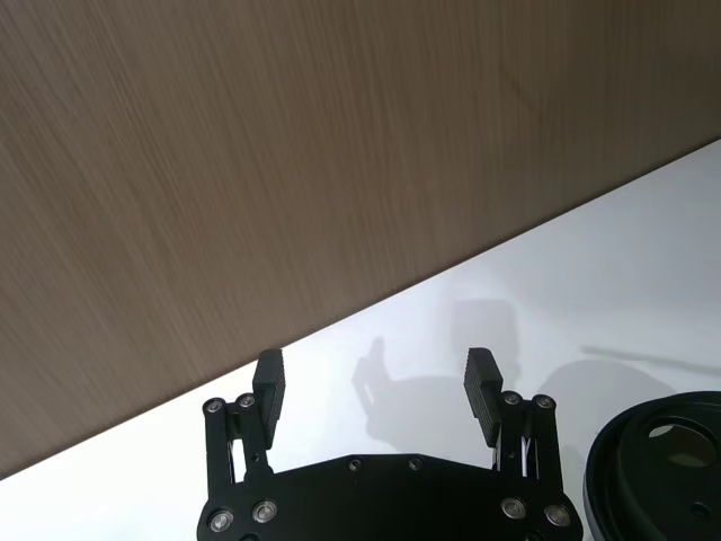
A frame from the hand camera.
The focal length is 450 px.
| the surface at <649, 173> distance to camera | 56.8 cm |
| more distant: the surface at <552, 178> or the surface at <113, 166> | the surface at <552, 178> |
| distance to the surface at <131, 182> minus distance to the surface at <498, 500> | 19.6 cm |
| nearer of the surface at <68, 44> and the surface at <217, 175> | the surface at <68, 44> |
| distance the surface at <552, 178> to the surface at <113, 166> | 43.3 cm |
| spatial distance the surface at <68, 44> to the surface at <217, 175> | 11.9 cm |
